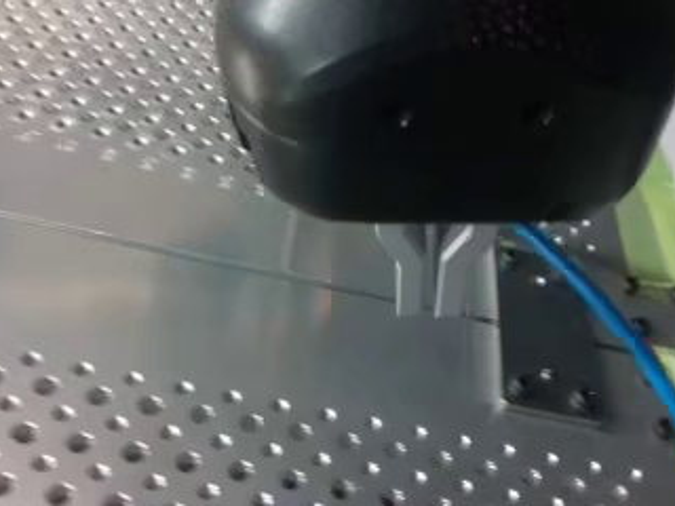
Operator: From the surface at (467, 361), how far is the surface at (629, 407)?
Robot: 3.2 inches
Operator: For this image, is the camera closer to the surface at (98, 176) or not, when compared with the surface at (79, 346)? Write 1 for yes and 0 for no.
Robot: 0
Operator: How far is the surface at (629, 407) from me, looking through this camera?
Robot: 11.8 inches
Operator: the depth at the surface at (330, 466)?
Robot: 10.1 inches
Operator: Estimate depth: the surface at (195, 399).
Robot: 10.4 inches
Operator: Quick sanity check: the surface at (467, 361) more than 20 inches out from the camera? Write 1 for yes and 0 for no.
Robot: 0
